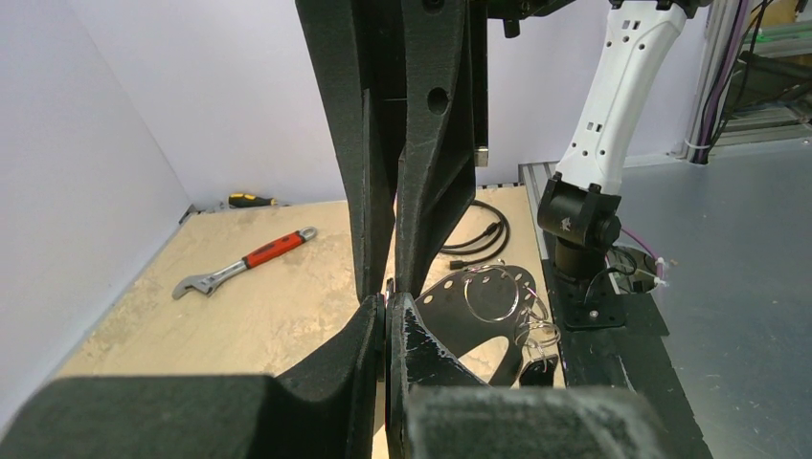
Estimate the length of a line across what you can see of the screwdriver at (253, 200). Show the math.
True span ~ 11.0 cm
Endpoints: (228, 200), (276, 200)
Span in the image = 276 - 228 = 48 px
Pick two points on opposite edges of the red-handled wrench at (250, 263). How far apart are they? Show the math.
True span ~ 25.3 cm
Endpoints: (173, 297), (314, 236)
Span in the image = sqrt((314 - 173)**2 + (297 - 236)**2) = 154 px
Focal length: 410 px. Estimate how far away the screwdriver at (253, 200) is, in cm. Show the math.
Depth = focal length * true span / span in the image = 410 * 11.0 / 48 = 94.0 cm
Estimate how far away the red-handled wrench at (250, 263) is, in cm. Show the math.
Depth = focal length * true span / span in the image = 410 * 25.3 / 154 = 67.4 cm
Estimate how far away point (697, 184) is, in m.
0.672
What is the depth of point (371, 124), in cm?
15.6
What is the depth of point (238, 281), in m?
0.689
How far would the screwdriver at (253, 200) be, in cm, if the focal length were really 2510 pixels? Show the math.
Depth = focal length * true span / span in the image = 2510 * 11.0 / 48 = 575.2 cm
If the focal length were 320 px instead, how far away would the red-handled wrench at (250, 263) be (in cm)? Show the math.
Depth = focal length * true span / span in the image = 320 * 25.3 / 154 = 52.6 cm
